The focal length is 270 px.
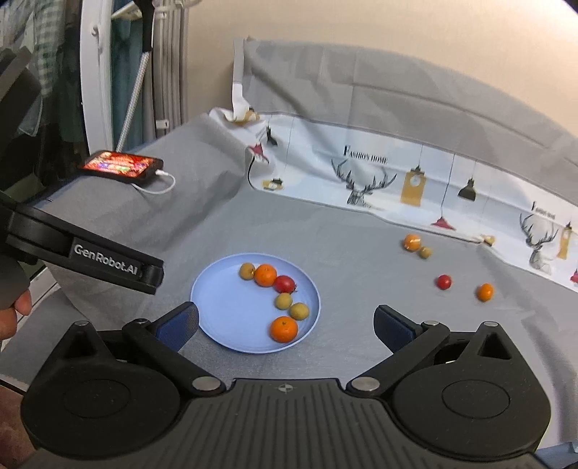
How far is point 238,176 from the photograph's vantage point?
1.990 feet

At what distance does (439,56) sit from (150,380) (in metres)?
0.971

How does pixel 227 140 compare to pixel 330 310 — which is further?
pixel 227 140

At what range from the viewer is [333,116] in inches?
26.61

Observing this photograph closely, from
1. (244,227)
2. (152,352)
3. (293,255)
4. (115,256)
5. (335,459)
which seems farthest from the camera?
(244,227)

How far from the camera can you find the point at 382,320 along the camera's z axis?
0.118 meters

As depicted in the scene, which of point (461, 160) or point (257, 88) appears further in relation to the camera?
point (257, 88)

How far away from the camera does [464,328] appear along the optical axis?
39.8 centimetres

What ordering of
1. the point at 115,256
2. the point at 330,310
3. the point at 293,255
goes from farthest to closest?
the point at 293,255
the point at 330,310
the point at 115,256

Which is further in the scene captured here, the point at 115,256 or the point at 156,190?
the point at 156,190

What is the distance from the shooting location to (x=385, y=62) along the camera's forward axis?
1.906 ft

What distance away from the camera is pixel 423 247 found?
54.9 centimetres

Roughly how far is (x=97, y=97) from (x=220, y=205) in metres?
0.823

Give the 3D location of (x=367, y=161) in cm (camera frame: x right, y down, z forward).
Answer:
(22.1, -22.3, 70.3)

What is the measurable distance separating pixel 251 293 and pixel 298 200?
1.085 feet

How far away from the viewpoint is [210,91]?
952mm

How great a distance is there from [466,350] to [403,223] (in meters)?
0.624

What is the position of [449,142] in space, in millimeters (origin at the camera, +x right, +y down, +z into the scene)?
(439, -269, 601)

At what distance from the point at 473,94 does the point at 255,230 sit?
2.275 ft

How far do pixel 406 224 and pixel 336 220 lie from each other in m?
0.185

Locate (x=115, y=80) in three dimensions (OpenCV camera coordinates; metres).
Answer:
(-0.653, -0.614, 0.737)

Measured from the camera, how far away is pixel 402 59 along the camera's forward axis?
22.22 inches

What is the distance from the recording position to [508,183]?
22.21 inches
